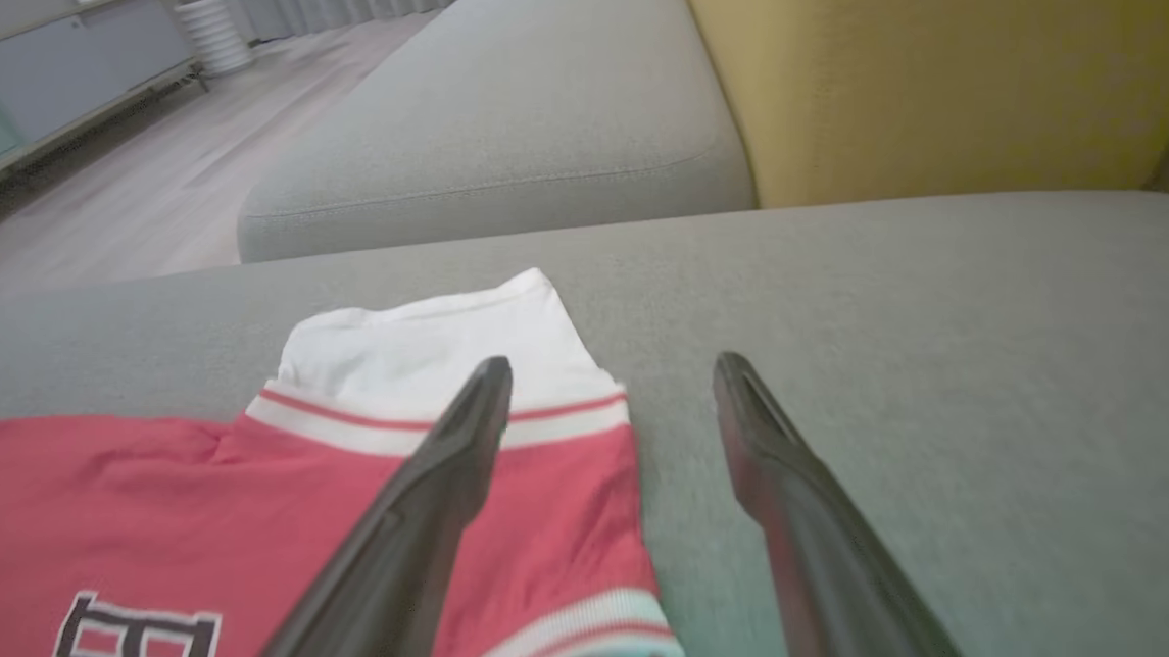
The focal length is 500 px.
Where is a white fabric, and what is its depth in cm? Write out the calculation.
Location: (388, 359)
Edge pixels: (286, 386), (576, 331)
Span in pixels = sqrt((576 - 286)**2 + (386 - 331)**2) = 295 px
Actual span ~ 12.7 cm
Depth = focal length * actual span / span in pixels = 500 * 12.7 / 295 = 21.5 cm
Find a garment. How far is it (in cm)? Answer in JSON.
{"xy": [148, 531], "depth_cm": 18.3}
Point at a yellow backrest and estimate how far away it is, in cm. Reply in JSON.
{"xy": [965, 56], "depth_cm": 32.6}
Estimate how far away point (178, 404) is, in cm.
24.6
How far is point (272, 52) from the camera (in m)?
3.007
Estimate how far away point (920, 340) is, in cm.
21.1
